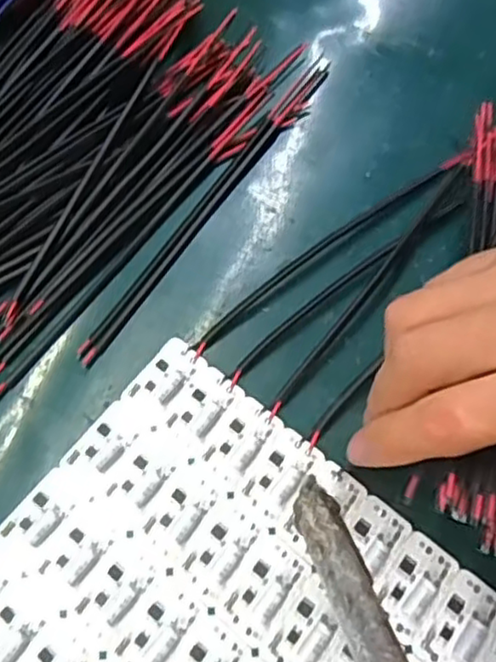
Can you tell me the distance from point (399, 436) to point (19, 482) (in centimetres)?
14.5

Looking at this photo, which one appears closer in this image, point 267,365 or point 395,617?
point 395,617

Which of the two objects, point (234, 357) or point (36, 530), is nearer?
point (36, 530)

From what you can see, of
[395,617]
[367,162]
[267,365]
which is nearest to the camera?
[395,617]

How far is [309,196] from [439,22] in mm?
129

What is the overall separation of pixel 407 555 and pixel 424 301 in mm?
94

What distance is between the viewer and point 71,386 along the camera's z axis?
28.0cm

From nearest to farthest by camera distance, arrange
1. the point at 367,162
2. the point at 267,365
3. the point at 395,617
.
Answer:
the point at 395,617
the point at 267,365
the point at 367,162

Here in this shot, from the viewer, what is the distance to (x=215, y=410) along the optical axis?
0.271 metres

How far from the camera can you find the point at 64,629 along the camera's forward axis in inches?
9.68

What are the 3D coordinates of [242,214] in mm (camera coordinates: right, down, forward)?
(-3, -54, 311)

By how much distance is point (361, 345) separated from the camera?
0.291m

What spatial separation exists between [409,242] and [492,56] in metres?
0.121

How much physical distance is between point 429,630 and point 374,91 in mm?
241

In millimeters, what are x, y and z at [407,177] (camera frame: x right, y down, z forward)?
(75, -72, 318)

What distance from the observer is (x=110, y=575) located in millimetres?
253

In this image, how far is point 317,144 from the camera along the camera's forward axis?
32.7 centimetres

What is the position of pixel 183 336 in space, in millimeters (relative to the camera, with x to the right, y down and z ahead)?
(-28, 2, 288)

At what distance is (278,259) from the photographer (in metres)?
0.302

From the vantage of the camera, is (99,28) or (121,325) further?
(99,28)

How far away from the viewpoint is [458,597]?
0.255m

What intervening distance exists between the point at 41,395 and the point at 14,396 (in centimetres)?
1.1

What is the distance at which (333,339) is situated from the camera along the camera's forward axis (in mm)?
291
